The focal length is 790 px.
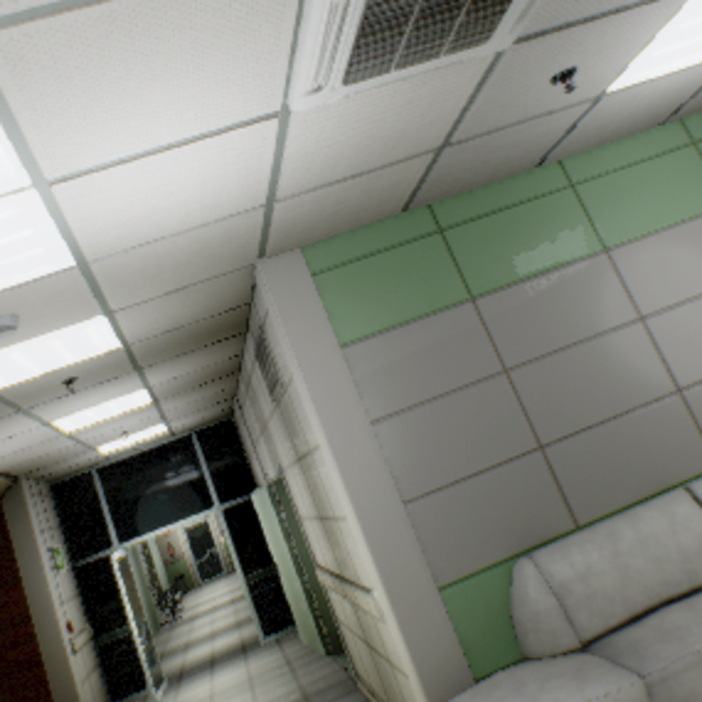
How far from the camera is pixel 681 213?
18.2 feet

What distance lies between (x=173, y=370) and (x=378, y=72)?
4.92 meters

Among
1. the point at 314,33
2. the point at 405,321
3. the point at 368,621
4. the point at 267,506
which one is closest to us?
the point at 314,33

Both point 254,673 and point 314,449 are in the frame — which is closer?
point 314,449

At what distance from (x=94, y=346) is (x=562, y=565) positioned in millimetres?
3257

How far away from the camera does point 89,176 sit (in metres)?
2.92

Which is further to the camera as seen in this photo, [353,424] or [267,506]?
[267,506]

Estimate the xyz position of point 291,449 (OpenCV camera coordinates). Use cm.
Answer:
(-53, 80, 685)

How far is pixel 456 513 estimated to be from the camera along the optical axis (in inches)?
193

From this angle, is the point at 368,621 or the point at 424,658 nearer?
the point at 424,658

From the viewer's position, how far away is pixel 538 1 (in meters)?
2.93

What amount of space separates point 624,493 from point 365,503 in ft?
5.20

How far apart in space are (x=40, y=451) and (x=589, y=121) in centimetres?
693

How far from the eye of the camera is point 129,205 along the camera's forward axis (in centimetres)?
333

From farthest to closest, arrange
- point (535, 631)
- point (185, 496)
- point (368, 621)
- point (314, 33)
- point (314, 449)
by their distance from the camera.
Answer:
point (185, 496) → point (368, 621) → point (314, 449) → point (535, 631) → point (314, 33)

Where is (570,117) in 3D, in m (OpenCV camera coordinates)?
(1.27, -1.39, 4.62)

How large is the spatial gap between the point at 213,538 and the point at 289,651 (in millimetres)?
17585

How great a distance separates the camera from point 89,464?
11.8 meters

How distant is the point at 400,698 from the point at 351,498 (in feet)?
5.95

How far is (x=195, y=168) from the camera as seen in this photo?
128 inches

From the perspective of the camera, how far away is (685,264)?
548 centimetres

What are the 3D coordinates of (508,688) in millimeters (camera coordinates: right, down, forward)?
(764, 1663, 4329)

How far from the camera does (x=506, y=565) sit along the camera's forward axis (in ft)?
16.0
